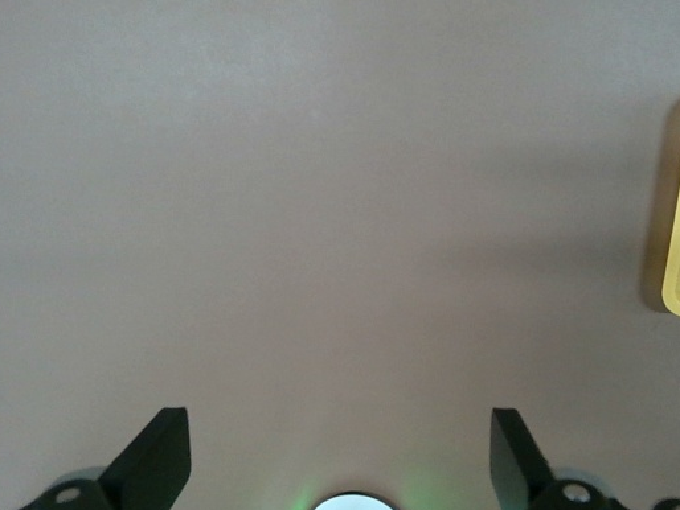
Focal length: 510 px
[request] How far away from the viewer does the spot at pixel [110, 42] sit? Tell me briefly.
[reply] Seen from the camera, the spot at pixel [110, 42] lies at a depth of 59.0cm.
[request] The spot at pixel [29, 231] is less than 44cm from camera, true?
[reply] no
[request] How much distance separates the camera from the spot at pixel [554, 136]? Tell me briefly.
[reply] The range from the camera to the spot at pixel [554, 136] is 56.0cm.
